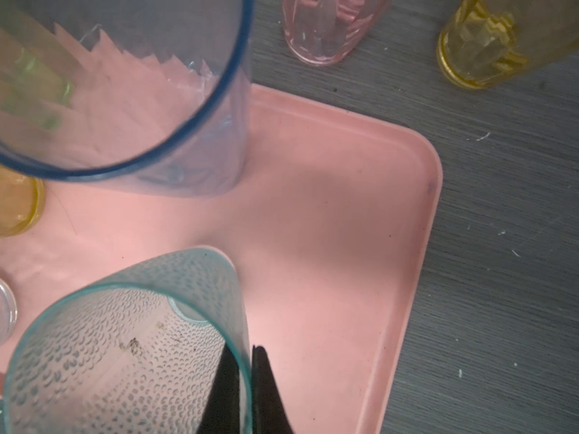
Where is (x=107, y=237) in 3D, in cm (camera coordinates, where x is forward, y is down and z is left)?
(17.6, 1.6, 14.6)

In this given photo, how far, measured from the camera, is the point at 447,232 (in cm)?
21.1

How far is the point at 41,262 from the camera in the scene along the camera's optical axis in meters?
0.169

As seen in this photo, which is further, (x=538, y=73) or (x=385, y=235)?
(x=538, y=73)

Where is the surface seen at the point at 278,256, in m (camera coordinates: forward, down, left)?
(0.191, 0.029, 0.010)

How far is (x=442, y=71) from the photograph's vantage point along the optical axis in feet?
0.704

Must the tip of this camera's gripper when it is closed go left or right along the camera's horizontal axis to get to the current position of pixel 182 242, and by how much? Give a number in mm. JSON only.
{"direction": "left", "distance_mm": 71}

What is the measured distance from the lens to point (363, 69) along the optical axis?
8.14 inches

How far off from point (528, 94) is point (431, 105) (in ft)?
0.247

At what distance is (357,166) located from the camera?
20.1cm

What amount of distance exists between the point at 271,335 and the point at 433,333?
0.127m

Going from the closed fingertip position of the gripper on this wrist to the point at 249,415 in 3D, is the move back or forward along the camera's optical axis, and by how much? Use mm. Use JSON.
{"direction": "back", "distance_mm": 32}

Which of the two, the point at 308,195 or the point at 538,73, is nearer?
the point at 308,195

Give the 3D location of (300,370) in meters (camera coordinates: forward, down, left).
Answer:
(0.190, 0.112, -0.007)

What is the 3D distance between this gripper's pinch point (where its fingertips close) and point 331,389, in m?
0.133

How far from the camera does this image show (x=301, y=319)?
19.2cm

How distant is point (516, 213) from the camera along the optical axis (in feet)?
0.714

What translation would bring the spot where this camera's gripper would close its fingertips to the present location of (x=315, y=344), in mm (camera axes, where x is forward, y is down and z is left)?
(100, 42, -33)

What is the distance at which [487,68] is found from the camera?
0.189 meters

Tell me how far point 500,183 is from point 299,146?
16.1 centimetres

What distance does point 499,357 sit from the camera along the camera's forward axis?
21.3 cm

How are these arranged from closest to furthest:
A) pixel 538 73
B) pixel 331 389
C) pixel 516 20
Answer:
pixel 516 20 → pixel 331 389 → pixel 538 73

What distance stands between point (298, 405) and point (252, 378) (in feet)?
0.489

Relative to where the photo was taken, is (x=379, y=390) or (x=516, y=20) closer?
(x=516, y=20)

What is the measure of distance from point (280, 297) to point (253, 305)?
0.071 ft

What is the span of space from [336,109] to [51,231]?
0.245 m

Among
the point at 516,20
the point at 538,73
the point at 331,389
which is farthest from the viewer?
the point at 538,73
